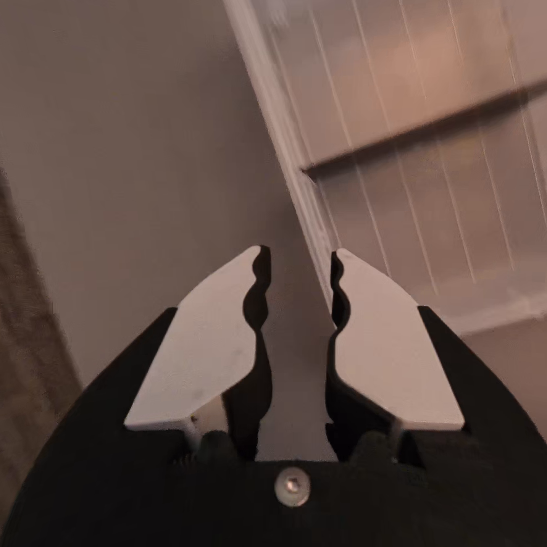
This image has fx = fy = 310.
1. Compute the norm of the vector from the surface at x=533, y=57 to the surface at x=535, y=409.
30.4cm
2. What's the depth to the surface at x=536, y=36?
22.1cm
3. Estimate the distance from the camera to the surface at x=153, y=336.
8.7cm
